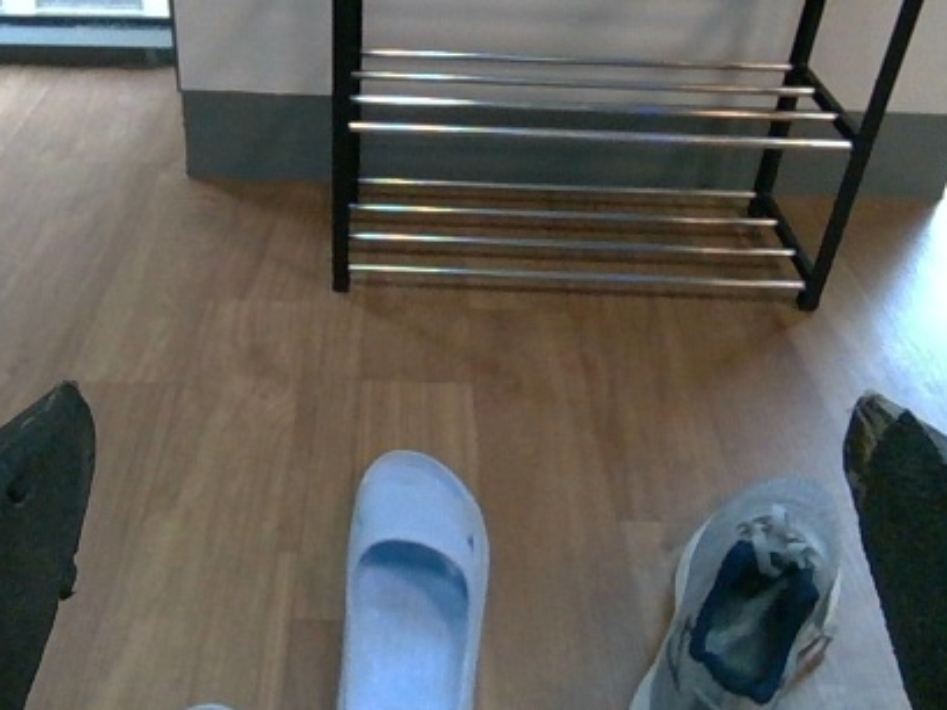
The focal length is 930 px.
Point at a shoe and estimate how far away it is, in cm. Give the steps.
Position in the image: (416, 546)
Opposite edges: (347, 606), (481, 616)
Size in the image = √((481 - 347)² + (616 - 606)²) = 134 px
Real size ≈ 8.8 cm
Distance = focal length · real size / size in the image = 930 · 8.8 / 134 = 61.1 cm
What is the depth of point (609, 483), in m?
0.739
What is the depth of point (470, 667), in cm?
57.6
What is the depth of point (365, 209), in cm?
108.3
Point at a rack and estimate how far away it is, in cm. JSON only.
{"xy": [402, 226], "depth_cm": 107.6}
